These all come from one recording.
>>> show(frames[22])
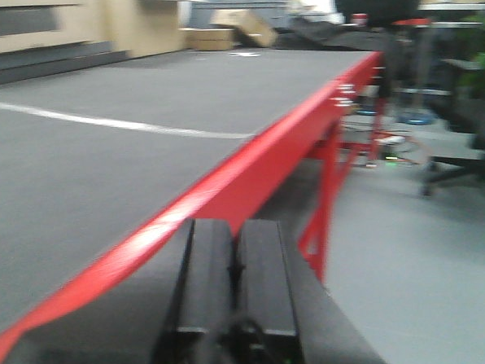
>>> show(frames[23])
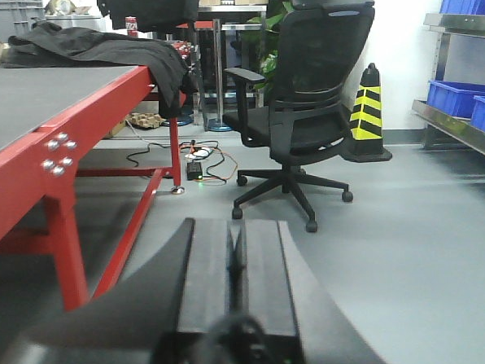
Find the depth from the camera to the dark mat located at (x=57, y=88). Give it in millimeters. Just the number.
1007

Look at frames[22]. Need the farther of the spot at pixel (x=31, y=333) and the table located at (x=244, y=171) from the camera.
table located at (x=244, y=171)

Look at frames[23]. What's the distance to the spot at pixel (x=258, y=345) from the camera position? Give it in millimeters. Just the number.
75

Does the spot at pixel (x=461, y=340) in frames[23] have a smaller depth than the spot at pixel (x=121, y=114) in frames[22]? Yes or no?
no

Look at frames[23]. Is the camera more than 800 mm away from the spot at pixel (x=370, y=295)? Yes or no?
yes

